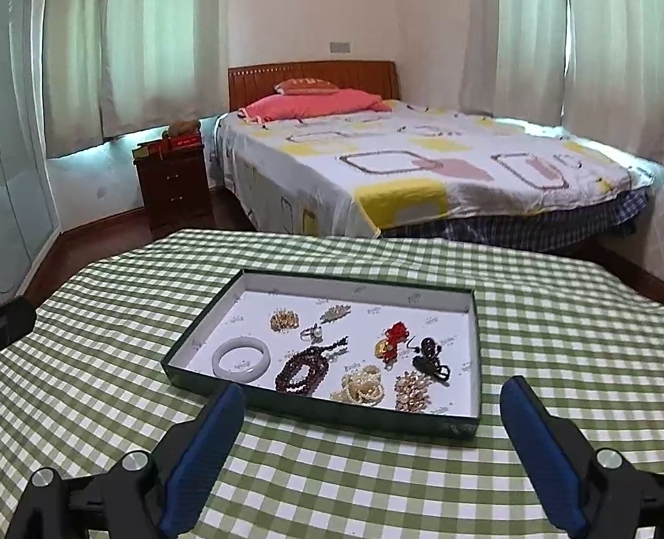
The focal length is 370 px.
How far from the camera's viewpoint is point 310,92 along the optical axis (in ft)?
7.335

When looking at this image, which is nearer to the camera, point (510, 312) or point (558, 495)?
point (558, 495)

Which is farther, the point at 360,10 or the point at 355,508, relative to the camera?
the point at 360,10

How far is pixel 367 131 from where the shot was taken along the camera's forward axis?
147.3 cm

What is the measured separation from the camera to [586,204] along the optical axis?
99.9cm

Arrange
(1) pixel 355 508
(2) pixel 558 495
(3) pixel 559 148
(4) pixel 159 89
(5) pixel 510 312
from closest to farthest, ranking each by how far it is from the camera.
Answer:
(2) pixel 558 495, (1) pixel 355 508, (5) pixel 510 312, (3) pixel 559 148, (4) pixel 159 89

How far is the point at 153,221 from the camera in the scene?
2.203 m

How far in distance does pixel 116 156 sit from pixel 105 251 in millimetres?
711

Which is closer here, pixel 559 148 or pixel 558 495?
pixel 558 495

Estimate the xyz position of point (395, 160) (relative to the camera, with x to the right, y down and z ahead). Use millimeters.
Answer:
(164, -289, 935)

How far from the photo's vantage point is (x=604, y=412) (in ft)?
0.951

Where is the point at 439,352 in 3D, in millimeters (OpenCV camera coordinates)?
(122, 94, 400)

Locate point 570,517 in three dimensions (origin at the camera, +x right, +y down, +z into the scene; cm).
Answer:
(5.1, 5.4, 5.3)

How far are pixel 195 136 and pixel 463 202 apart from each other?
192.1 centimetres

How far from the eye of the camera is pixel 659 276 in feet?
3.973

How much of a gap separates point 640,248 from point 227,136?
2293mm

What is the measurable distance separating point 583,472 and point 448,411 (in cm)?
28.7

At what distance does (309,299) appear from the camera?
1.686 ft

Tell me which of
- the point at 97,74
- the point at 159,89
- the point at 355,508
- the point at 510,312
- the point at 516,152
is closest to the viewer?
the point at 355,508

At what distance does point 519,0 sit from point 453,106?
96.6cm

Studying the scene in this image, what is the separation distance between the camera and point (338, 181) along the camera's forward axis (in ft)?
2.571

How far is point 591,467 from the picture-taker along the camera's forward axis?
6.0 cm

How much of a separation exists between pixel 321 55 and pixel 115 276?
101.05 inches
